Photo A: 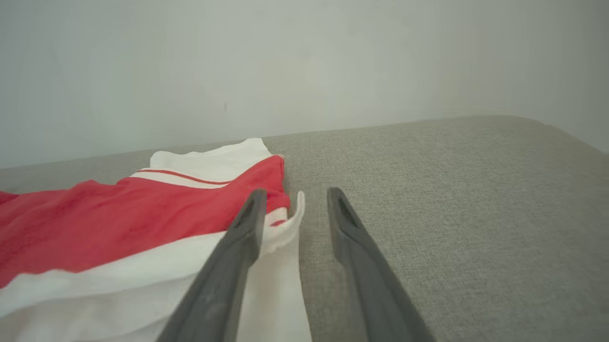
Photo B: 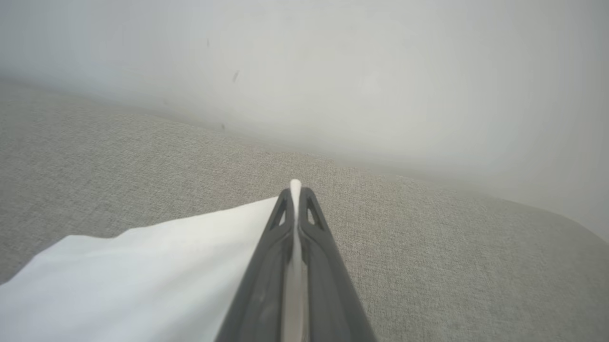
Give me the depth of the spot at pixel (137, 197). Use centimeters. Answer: 17 centimetres
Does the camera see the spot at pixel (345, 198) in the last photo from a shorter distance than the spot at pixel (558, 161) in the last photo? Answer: Yes
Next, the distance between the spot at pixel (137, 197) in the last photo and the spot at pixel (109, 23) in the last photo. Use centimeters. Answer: 28 centimetres
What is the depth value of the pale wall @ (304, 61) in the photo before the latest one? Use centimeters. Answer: 39 centimetres
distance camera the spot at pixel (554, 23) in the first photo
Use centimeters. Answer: 36 centimetres
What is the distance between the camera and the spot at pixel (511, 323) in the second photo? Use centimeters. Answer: 14 centimetres
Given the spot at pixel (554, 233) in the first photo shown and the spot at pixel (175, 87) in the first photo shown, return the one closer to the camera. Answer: The spot at pixel (554, 233) in the first photo shown
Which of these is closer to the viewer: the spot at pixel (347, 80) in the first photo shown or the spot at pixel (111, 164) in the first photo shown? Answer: The spot at pixel (111, 164) in the first photo shown
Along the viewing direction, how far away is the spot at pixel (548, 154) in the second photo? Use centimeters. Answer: 31 centimetres
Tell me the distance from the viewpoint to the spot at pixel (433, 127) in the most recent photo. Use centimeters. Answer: 31 centimetres
